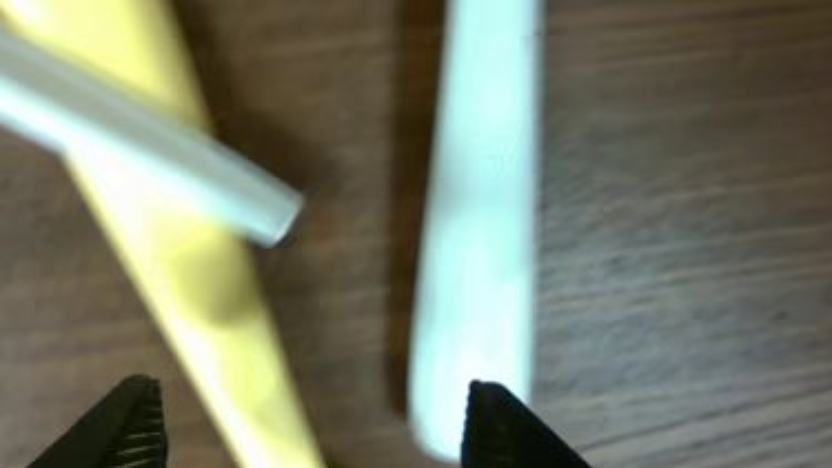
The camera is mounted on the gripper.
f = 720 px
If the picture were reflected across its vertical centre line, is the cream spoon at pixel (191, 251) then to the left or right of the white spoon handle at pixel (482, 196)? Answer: Right.
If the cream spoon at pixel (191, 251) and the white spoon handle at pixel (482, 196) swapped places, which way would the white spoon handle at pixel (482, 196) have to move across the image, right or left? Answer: Left.
